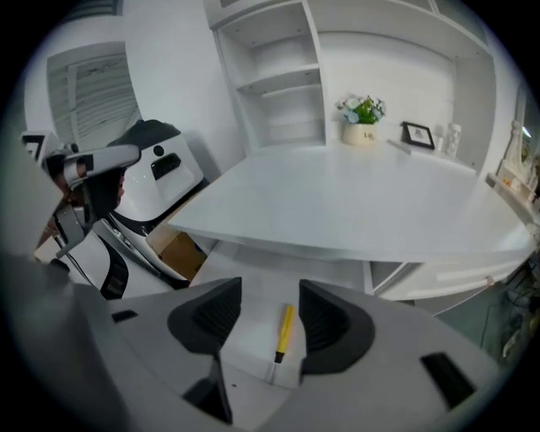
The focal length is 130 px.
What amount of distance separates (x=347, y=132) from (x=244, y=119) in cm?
36.3

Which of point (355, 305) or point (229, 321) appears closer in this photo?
point (355, 305)

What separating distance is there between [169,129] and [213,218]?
2.180 ft

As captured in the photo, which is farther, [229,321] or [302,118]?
[302,118]

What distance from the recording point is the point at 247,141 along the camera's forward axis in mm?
411

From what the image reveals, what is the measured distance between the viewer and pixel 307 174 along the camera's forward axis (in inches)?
9.43

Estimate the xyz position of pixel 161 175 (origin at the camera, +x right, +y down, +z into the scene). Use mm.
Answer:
(-497, -185, 459)

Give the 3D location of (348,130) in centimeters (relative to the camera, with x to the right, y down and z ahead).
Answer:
(27.0, -29.9, 35.0)

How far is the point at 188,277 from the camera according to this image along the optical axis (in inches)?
14.20

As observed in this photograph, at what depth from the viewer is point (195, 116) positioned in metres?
0.601

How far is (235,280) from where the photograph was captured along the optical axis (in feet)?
0.303

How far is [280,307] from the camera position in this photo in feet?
0.792

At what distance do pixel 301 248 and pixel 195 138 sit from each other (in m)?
0.978

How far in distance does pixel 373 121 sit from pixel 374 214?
418mm

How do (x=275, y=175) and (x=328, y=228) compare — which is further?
(x=275, y=175)

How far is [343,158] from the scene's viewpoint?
28.2 centimetres

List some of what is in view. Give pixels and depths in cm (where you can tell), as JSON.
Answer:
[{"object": "drawer floor", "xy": [245, 337]}, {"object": "screwdriver", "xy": [285, 328], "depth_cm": 20.0}]

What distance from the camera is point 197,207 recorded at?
227mm
